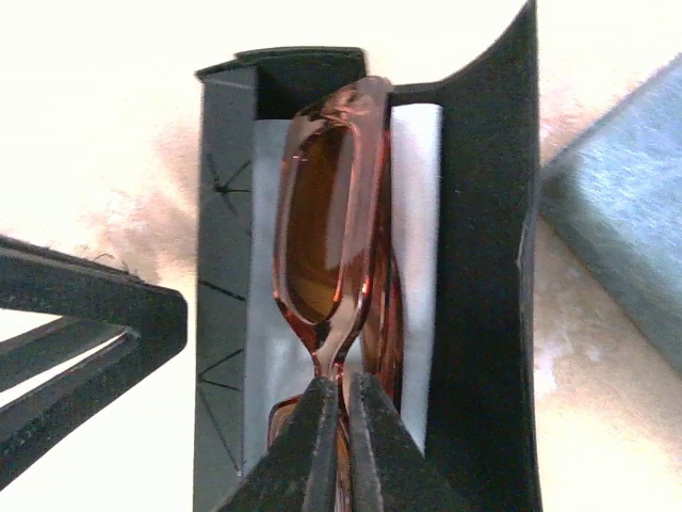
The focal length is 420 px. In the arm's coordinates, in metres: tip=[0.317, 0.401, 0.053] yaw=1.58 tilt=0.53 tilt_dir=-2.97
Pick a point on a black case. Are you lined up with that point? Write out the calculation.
Black case: pixel (482, 421)
Where the gripper would land: (344, 399)
Error right in the image: about 0.029 m
Error up in the image: about -0.003 m
Image right, in the arm's axes = (cos(yaw), sin(yaw)) = (cos(1.58), sin(1.58)) = (-0.009, 1.000)
Image up, in the arm's axes = (-sin(yaw), cos(yaw)) = (-1.000, -0.009)
Move = error right * image right + error up * image up = 0.029 * (-0.009, 1.000) + (-0.003) * (-1.000, -0.009) = (0.003, 0.029) m
New position = tip + move = (0.317, 0.401) + (0.003, 0.029) = (0.320, 0.430) m
Length of the move = sqrt(0.003^2 + 0.029^2) = 0.029 m
Lined up (within 0.02 m)? 0.029 >= 0.02, so no
